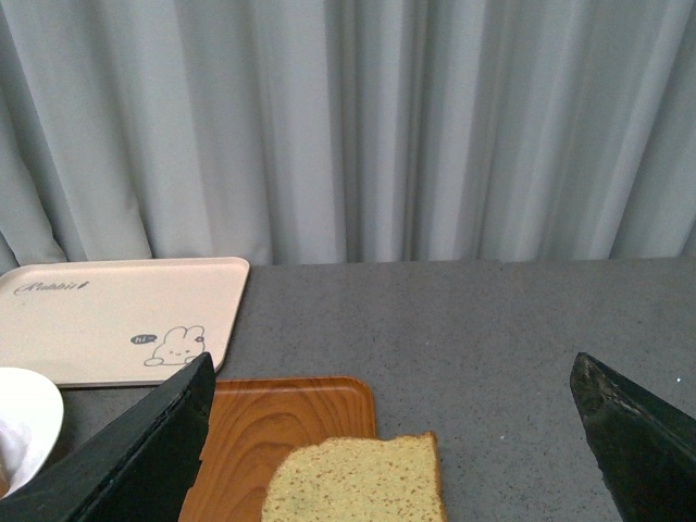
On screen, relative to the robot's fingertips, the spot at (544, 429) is lower.
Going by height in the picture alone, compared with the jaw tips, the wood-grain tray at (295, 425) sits lower.
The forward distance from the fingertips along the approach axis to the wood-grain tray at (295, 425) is 21.9 cm.
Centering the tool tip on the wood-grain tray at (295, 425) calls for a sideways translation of 6.2 cm to the left.
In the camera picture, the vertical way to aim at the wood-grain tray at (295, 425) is down.
